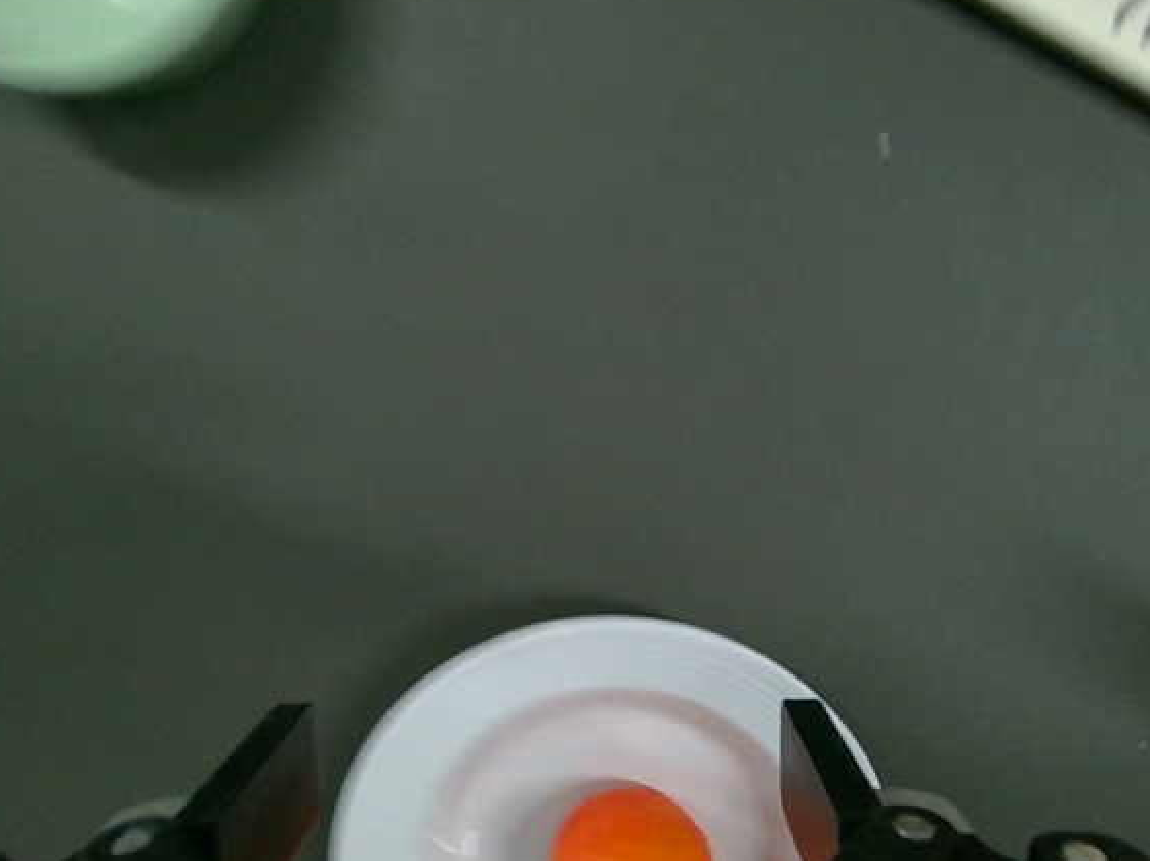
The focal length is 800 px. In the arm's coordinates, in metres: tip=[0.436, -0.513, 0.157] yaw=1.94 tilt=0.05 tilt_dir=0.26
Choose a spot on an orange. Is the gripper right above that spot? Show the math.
Orange: pixel (630, 855)
Spot straight below the gripper: (579, 553)
Offset right in the image ≈ 0.018 m
Offset up in the image ≈ -0.098 m
Image right, in the arm's axes = (cos(yaw), sin(yaw)) = (cos(1.94), sin(1.94)) = (-0.361, 0.933)
Image up, in the arm's axes = (-sin(yaw), cos(yaw)) = (-0.933, -0.361)
Move = offset right * image right + offset up * image up = 0.018 * (-0.361, 0.933) + (-0.098) * (-0.933, -0.361) = (0.085, 0.052) m
New position = tip + move = (0.436, -0.513) + (0.085, 0.052) = (0.521, -0.461) m
Distance to move = sqrt(0.085^2 + 0.052^2) = 0.100 m
Lined up (within 0.02 m)? 0.100 >= 0.02, so no
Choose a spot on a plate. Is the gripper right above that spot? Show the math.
Plate: pixel (552, 712)
Spot straight below the gripper: (579, 553)
Offset right in the image ≈ -0.011 m
Offset up in the image ≈ -0.059 m
Image right, in the arm's axes = (cos(yaw), sin(yaw)) = (cos(1.94), sin(1.94)) = (-0.361, 0.933)
Image up, in the arm's axes = (-sin(yaw), cos(yaw)) = (-0.933, -0.361)
Move = offset right * image right + offset up * image up = -0.011 * (-0.361, 0.933) + (-0.059) * (-0.933, -0.361) = (0.059, 0.011) m
New position = tip + move = (0.436, -0.513) + (0.059, 0.011) = (0.495, -0.502) m
Distance to move = sqrt(0.059^2 + 0.011^2) = 0.060 m
Lined up (within 0.02 m)? 0.060 >= 0.02, so no
